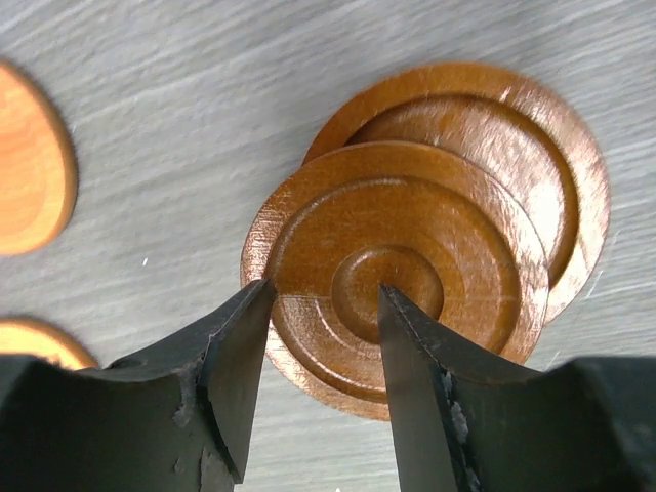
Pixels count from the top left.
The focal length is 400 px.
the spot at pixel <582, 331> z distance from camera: 157 millimetres.
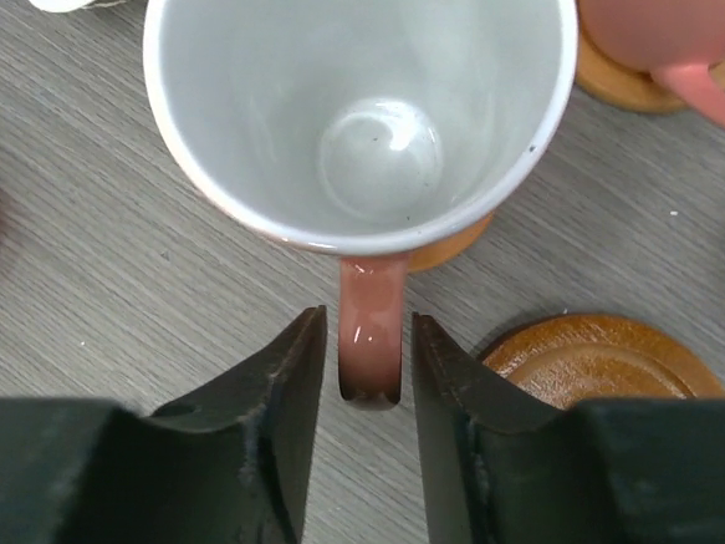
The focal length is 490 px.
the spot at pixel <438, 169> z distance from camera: 156 millimetres.
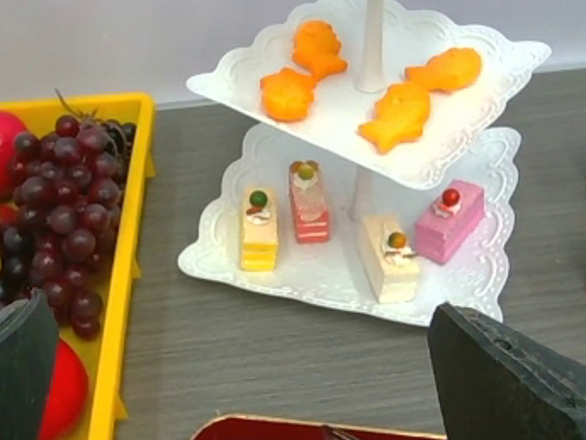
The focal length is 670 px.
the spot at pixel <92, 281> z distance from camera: 494 millimetres.
